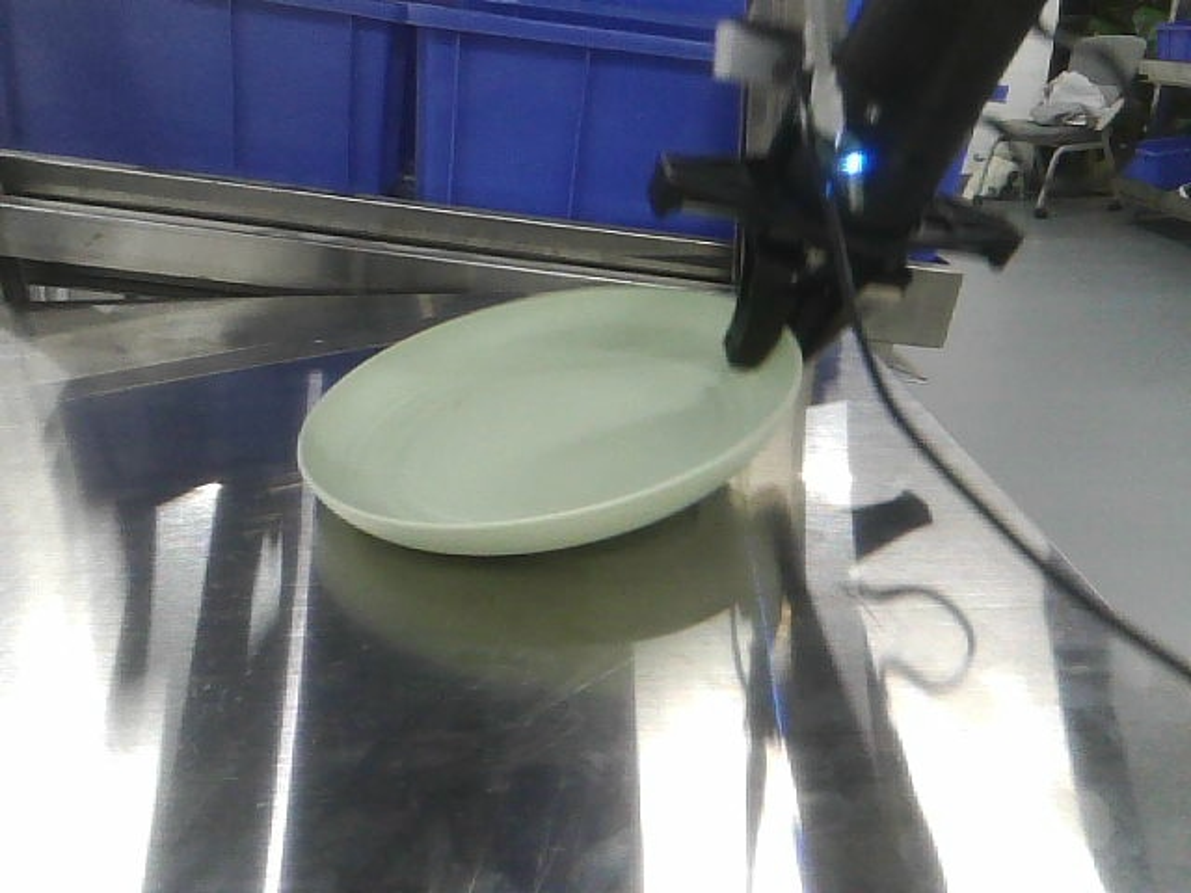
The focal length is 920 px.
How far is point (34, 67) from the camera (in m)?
0.802
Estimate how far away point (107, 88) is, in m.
0.806
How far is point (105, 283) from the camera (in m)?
0.766
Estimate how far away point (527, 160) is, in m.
0.757
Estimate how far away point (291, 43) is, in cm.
79.5
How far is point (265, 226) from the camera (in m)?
0.736
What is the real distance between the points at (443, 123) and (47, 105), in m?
0.369
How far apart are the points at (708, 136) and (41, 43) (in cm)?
58.2
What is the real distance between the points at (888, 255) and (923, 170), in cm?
3.6
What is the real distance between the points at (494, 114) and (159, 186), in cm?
27.0
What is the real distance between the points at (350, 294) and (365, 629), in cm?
41.4
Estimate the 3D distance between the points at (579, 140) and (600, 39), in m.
0.077
